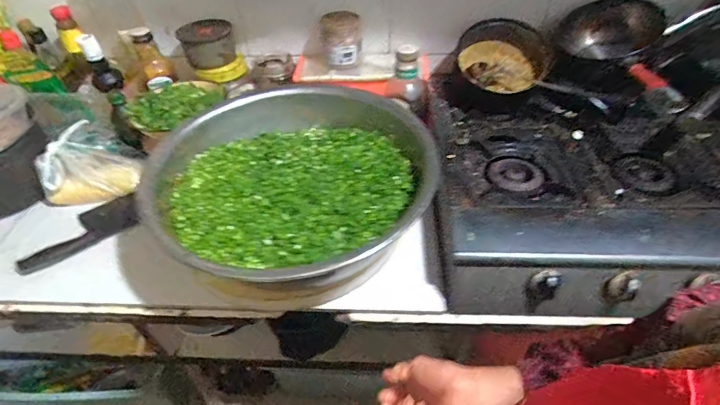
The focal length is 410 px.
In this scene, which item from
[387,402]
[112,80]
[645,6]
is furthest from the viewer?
[112,80]

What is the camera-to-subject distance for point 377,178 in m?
0.655

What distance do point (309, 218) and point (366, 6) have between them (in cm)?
43.3

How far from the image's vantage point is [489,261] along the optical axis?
1.872ft

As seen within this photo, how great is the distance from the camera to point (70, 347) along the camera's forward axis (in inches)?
38.44

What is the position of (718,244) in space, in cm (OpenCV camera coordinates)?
(48.7, 5.8, 55.1)

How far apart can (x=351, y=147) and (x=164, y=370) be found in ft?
2.778

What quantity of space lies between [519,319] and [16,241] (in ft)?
2.840

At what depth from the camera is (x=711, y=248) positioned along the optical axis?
54.9 cm

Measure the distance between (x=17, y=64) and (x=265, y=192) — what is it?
578 millimetres

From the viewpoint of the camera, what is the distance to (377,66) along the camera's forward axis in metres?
0.801

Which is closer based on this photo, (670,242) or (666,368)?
(666,368)

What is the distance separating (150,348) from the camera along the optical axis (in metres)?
0.909

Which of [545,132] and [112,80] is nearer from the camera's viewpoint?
[545,132]

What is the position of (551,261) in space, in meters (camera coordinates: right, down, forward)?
(0.265, 0.082, 0.562)

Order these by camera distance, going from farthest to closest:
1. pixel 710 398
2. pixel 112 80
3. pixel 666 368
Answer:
pixel 112 80 > pixel 666 368 > pixel 710 398

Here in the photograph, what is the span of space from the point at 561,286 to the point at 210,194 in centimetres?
53.4

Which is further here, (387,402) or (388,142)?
(388,142)

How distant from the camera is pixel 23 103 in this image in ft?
2.568

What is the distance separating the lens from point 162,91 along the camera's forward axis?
79.7 cm

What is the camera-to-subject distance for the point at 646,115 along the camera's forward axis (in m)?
0.658

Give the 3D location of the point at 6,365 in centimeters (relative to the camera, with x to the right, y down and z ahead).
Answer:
(-90.8, 41.9, 104.3)

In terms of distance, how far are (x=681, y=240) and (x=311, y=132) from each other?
0.598 metres
